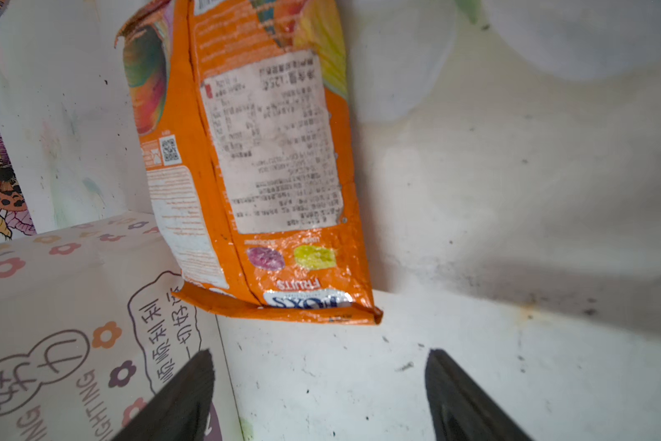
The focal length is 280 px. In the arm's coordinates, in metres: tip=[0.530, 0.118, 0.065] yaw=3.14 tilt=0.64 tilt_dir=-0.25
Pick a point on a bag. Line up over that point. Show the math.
Bag: at (37, 309)
Going straight down, the gripper lands at: (355, 318)
Error right in the image ≈ -0.135 m
Error up in the image ≈ -0.009 m (measured in the arm's xy plane; from this camera angle, the point appears above the landing spot)
Image right, in the arm's axes = (cos(yaw), sin(yaw)) = (cos(3.14), sin(3.14)) = (-1.000, 0.002)
Image up, in the arm's axes = (-sin(yaw), cos(yaw)) = (-0.002, -1.000)
Move = error right · image right + error up · image up = -0.135 · (-1.000, 0.002) + (-0.009) · (-0.002, -1.000) = (0.135, 0.009) m
New position = tip + move = (0.530, 0.118) + (0.135, 0.009) = (0.665, 0.127) m
Distance to move = √(0.135² + 0.009²) = 0.135 m
Lined up to begin with (within 0.02 m)? 0.135 ≥ 0.02, so no
